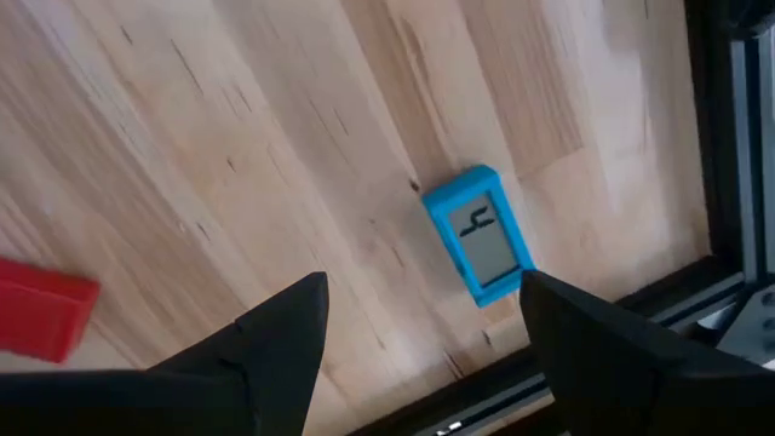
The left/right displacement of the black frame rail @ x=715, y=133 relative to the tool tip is 14.6cm right.
